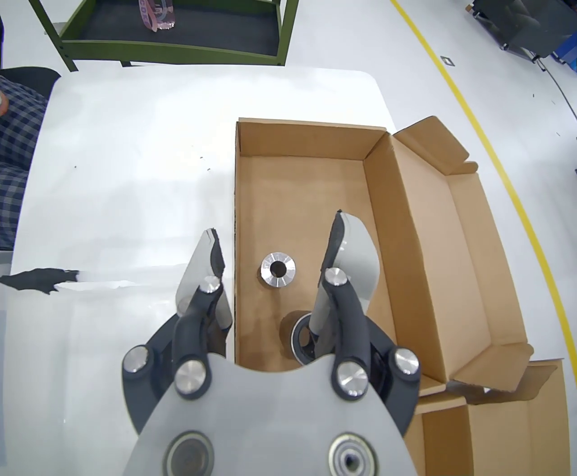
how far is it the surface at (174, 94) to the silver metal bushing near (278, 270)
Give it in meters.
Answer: 0.337 meters
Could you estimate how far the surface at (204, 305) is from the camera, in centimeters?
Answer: 8.1 centimeters
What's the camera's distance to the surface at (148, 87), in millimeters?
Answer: 350 millimeters
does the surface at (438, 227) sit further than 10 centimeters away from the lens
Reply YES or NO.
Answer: YES
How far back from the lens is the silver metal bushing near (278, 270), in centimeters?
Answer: 27.5 centimeters
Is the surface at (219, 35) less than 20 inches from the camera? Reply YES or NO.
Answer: NO
